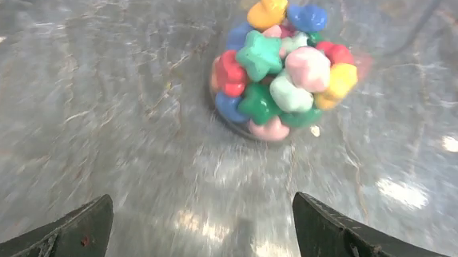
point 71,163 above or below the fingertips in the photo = above
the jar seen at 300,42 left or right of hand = right
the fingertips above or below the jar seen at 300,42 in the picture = below
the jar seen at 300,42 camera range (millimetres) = 162
